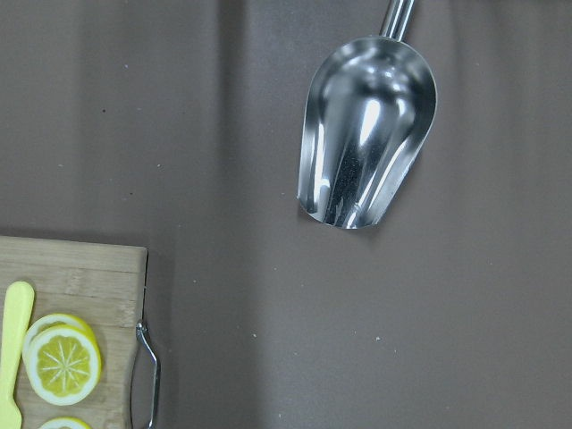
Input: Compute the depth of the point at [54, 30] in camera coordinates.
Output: Roughly 36.8 centimetres.
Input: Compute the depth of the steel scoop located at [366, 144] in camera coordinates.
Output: Roughly 32.3 centimetres.
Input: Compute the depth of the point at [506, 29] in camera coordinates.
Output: Roughly 35.6 centimetres.
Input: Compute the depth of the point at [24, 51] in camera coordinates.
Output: Roughly 36.8 centimetres.
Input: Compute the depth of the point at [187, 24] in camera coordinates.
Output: Roughly 36.5 centimetres.
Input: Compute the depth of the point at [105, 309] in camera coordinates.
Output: Roughly 34.6 centimetres.
